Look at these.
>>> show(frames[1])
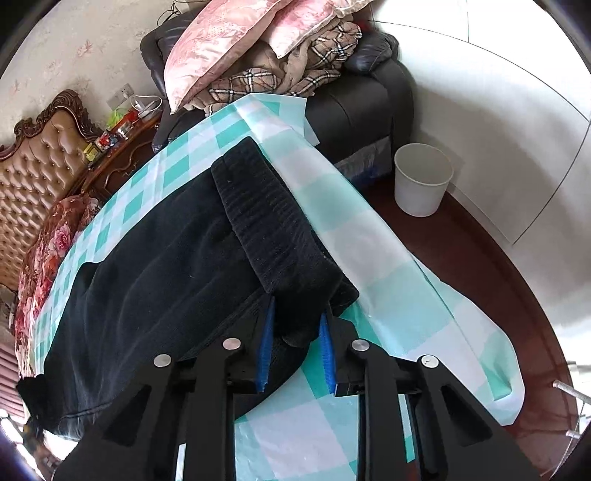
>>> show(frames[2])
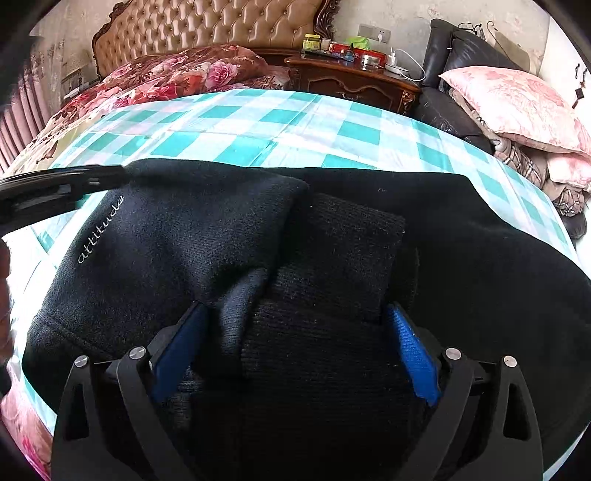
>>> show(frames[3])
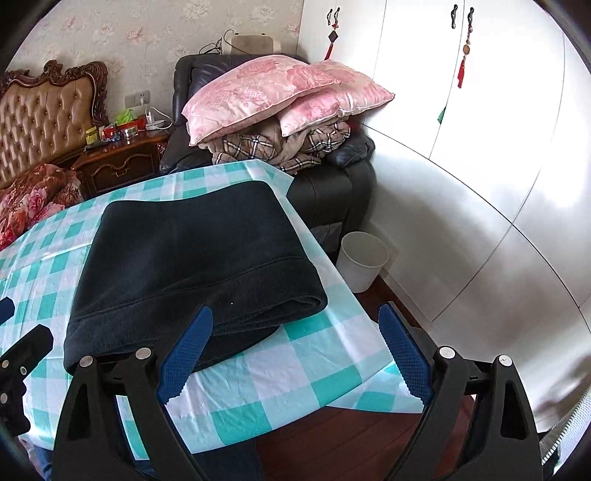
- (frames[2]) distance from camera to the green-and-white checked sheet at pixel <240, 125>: 28.1 cm
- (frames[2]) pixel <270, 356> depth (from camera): 8.6 cm
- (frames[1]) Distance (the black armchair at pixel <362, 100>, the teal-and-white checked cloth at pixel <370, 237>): 61.8 cm
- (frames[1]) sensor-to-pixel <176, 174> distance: 32.6 cm
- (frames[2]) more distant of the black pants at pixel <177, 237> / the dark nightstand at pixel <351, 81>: The dark nightstand
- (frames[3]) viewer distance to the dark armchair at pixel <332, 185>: 89.9 cm
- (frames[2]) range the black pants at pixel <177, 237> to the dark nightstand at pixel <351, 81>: 96.5 cm
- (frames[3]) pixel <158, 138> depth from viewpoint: 89.1 cm
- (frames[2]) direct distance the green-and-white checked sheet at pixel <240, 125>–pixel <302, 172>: 17.9 cm
